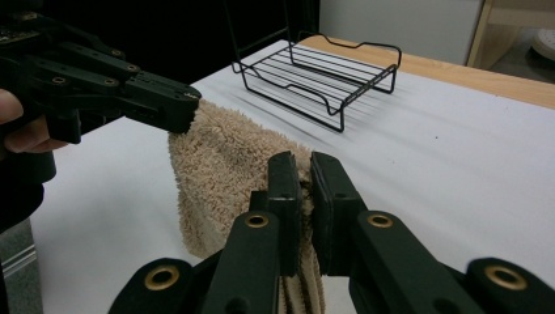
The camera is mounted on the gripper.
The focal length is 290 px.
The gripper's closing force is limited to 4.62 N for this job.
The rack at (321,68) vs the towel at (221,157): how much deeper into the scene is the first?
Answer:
324 mm
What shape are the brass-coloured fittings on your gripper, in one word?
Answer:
Round
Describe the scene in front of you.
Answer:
My gripper's two black fingers are closed on a fuzzy tan cloth, and another black gripper at the left is at the cloth's upper corner. Behind it, an empty black wire rack stands on a white tabletop. Part of a person's hand shows at the left edge.
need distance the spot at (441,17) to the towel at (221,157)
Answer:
1472 mm
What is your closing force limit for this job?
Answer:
My closing force limit for this job is 4.62 N.
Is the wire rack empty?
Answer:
Yes, there is nothing on the wire rack.
